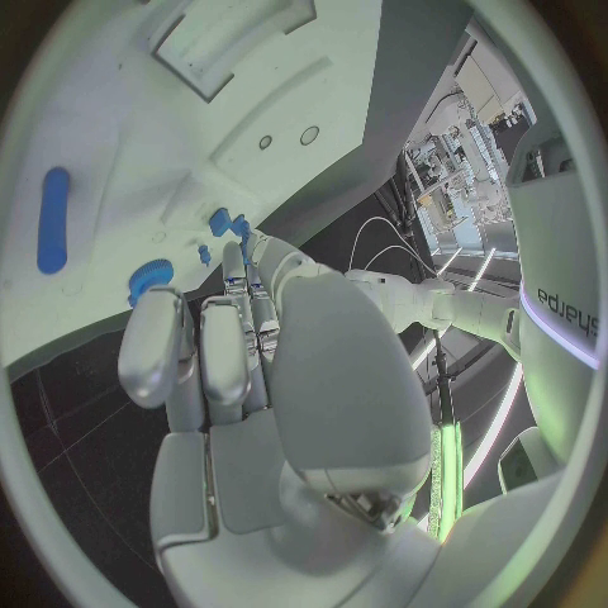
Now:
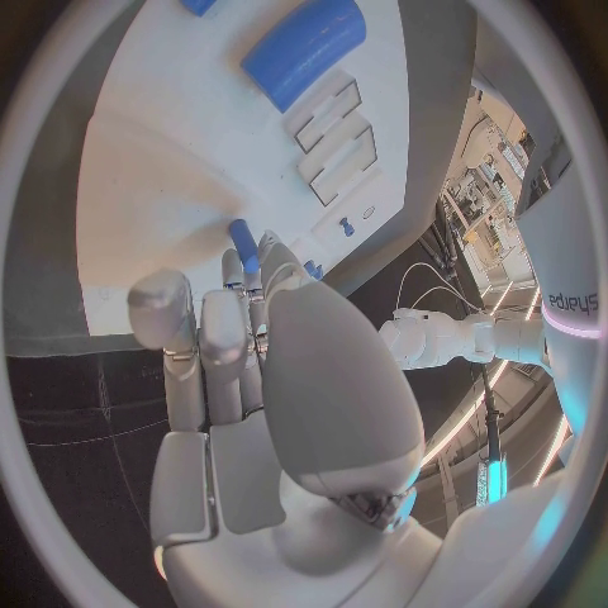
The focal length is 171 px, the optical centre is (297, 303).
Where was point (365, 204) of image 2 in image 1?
[306, 124]
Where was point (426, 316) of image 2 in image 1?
[383, 279]
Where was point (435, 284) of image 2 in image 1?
[392, 242]
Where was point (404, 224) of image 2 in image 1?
[362, 171]
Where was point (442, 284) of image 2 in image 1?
[400, 243]
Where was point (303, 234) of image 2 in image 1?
[201, 170]
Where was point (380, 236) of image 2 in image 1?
[331, 180]
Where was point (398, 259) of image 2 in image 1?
[351, 211]
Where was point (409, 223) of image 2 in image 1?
[368, 171]
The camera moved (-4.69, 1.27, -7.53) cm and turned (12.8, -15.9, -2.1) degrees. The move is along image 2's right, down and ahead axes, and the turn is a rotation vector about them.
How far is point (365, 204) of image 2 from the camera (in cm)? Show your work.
Match in image 1: (306, 124)
Lens distortion: too large to triangulate
Depth by eye ≈ 22.0 cm
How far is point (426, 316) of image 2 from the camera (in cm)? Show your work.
Match in image 1: (383, 279)
Lens distortion: too large to triangulate
Depth by eye ≈ 33.2 cm
